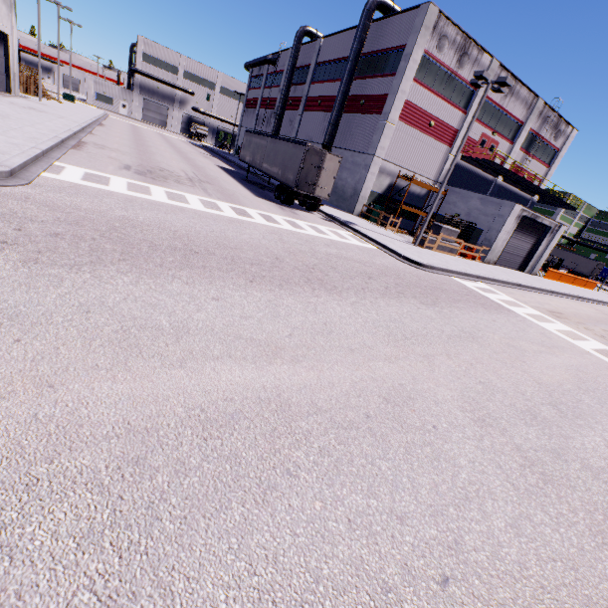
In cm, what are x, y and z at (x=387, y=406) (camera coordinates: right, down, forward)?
(127, 156, 482)

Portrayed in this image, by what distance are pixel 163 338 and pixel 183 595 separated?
3122 millimetres

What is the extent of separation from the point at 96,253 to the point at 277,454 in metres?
5.56

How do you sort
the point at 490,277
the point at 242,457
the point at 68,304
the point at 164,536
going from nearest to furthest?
the point at 164,536, the point at 242,457, the point at 68,304, the point at 490,277

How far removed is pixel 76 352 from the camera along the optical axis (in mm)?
3872

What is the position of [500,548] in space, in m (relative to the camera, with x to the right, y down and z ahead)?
(2.02, 2.52, 3.22)

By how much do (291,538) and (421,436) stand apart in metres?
2.47

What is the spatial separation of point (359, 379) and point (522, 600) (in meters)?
3.01

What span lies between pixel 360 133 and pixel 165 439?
30104mm

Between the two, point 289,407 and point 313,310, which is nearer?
point 289,407

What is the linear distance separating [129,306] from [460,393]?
19.5ft

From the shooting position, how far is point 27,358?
11.7ft

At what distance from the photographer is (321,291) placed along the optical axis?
8570mm

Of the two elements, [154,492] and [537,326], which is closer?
[154,492]

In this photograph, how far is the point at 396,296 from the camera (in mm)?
10377

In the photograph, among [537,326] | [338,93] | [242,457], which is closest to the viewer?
[242,457]

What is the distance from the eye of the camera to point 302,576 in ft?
8.12

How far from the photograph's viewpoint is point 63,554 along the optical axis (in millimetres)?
2172

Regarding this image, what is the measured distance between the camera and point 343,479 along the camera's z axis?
11.2 feet

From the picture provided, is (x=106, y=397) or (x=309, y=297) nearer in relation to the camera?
(x=106, y=397)

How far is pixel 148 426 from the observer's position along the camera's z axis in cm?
327

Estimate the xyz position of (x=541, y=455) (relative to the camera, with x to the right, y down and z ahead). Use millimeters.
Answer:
(3720, 2369, 4912)

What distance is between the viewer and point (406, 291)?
11.3m
